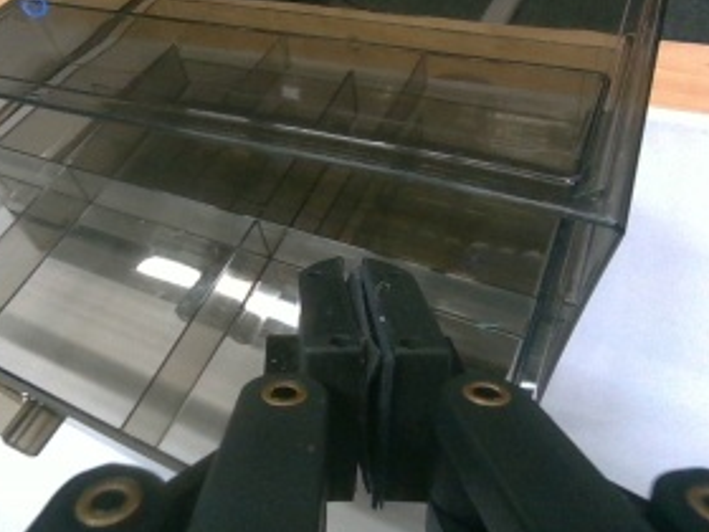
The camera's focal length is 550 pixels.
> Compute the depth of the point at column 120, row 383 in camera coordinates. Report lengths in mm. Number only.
217
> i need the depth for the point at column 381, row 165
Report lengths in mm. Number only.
138
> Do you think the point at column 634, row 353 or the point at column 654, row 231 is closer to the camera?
point at column 634, row 353
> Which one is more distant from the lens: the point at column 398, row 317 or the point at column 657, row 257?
point at column 657, row 257
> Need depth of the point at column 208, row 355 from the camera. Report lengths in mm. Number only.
223
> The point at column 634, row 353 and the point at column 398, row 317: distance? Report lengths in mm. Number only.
161
